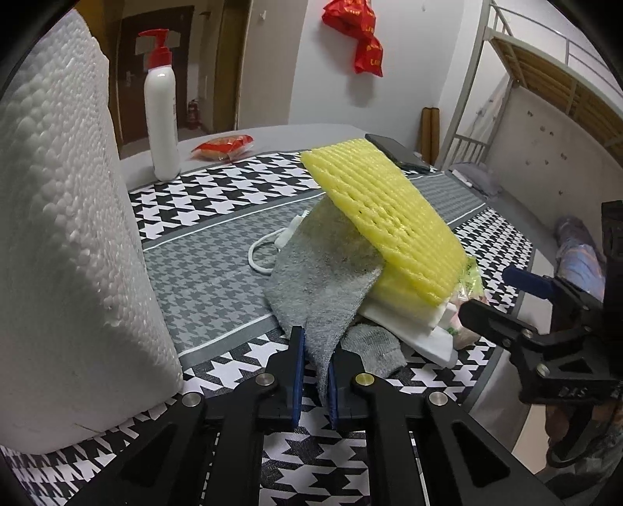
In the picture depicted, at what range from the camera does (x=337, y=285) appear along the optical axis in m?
0.118

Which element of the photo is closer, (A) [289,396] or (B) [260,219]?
(A) [289,396]

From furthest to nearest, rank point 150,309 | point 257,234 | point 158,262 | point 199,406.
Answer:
1. point 257,234
2. point 158,262
3. point 150,309
4. point 199,406

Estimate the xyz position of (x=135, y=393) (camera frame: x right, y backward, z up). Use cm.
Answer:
(-8.0, -7.5, -5.5)

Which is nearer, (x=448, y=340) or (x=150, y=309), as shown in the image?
(x=150, y=309)

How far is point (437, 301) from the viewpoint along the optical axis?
11.5 centimetres

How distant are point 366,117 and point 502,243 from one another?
156.2 centimetres

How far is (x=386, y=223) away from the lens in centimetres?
11.7

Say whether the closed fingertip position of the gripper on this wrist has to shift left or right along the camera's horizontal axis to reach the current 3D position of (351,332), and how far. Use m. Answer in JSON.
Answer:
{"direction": "right", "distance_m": 0.022}

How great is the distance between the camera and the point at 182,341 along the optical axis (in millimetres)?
125

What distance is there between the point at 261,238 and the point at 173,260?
2.94 inches

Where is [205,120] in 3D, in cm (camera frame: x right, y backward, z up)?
(-138.0, -240.4, 192.0)

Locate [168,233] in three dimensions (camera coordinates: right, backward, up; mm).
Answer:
(-129, -184, 33)

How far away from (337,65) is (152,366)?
1563 millimetres

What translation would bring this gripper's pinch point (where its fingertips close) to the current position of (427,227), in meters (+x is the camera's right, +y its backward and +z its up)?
(0.069, -0.001, 0.061)

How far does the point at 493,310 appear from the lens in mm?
108

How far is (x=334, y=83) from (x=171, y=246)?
1.451 m

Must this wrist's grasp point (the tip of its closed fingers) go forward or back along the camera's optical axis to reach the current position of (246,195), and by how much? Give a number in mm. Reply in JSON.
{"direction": "forward", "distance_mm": 107}

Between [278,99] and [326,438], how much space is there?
5.036 feet

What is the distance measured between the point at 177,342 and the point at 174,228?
0.114 meters

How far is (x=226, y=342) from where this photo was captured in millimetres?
131

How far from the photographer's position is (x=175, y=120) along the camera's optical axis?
0.666 ft

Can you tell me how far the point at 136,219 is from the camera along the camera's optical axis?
19.1cm

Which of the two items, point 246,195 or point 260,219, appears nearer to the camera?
point 260,219

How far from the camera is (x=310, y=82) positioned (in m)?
1.032

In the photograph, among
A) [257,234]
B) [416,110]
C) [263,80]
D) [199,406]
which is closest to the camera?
[199,406]

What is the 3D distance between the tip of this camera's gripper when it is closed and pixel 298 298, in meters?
0.021
